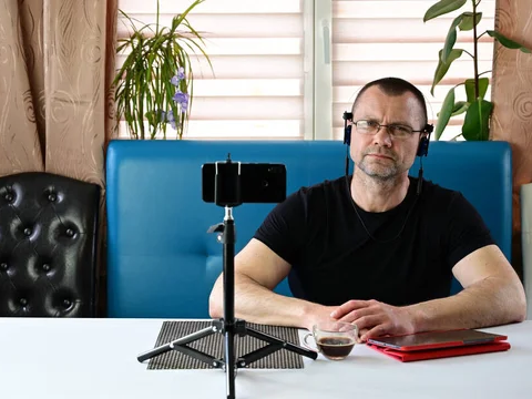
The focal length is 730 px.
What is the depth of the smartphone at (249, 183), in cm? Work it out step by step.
Edge pixels: (201, 183), (286, 183)
True size across the view: about 14.4 cm
Apparent size = 286 - 201 = 85 px
Distance from the camera = focal length * true size / apparent size = 730 * 14.4 / 85 = 123.7 cm
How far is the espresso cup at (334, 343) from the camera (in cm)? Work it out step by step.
Edge pixels: (303, 338), (358, 338)
True size across the view: about 10.0 cm
Apparent size = 358 - 303 = 55 px
Distance from the camera = focal length * true size / apparent size = 730 * 10.0 / 55 = 132.7 cm
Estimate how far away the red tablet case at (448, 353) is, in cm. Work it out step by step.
Edge pixels: (372, 348), (510, 345)
True size across the view: about 25.6 cm
Apparent size = sqrt((510 - 372)^2 + (348 - 345)^2) = 138 px
Distance from the camera = focal length * true size / apparent size = 730 * 25.6 / 138 = 135.4 cm
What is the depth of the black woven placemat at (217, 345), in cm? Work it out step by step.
Edge pixels: (155, 344), (299, 344)
True size across the view: about 27.4 cm
Apparent size = 299 - 155 = 144 px
Distance from the camera = focal length * true size / apparent size = 730 * 27.4 / 144 = 138.9 cm
